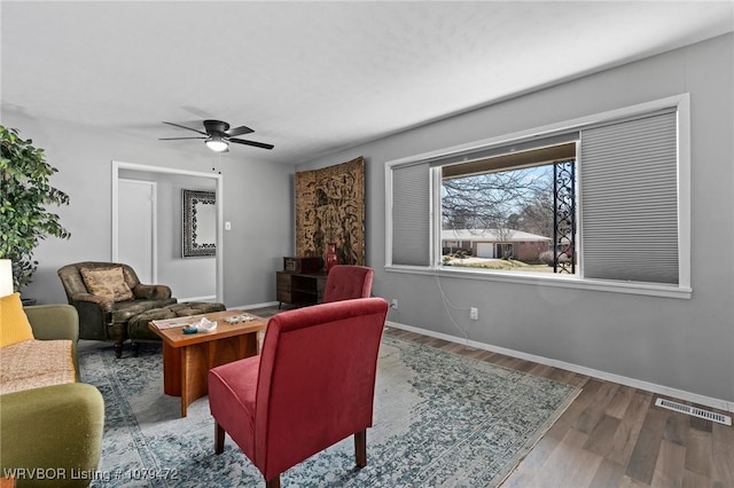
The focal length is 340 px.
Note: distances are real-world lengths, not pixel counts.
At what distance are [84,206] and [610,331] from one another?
551cm

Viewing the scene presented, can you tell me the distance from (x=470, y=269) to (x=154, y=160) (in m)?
4.29

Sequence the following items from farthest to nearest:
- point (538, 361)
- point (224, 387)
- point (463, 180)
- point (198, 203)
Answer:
point (198, 203), point (463, 180), point (538, 361), point (224, 387)

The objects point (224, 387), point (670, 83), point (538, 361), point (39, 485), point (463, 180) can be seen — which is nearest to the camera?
point (39, 485)

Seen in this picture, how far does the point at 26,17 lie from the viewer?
2.02 m

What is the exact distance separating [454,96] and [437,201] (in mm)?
1208

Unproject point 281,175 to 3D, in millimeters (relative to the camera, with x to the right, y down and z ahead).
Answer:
(-1476, -1179, 5867)

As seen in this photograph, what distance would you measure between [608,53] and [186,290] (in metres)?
6.49

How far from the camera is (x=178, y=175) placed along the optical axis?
5.85 m

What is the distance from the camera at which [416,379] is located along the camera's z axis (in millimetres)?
2723

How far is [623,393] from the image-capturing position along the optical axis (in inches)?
96.6

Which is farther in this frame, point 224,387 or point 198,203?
point 198,203

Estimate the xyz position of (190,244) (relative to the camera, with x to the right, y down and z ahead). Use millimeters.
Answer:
(-3132, 10, 6043)

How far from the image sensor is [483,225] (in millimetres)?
3688

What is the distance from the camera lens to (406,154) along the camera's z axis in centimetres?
419

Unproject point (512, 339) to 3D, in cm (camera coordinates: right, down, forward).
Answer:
(139, 92, 326)

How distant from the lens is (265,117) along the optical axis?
12.2 feet

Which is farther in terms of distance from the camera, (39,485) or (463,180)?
(463,180)

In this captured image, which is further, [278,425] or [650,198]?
[650,198]

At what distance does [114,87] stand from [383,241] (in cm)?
315

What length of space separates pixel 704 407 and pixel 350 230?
12.5 feet

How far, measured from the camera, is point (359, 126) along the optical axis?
405 centimetres

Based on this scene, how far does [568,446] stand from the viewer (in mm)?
1839
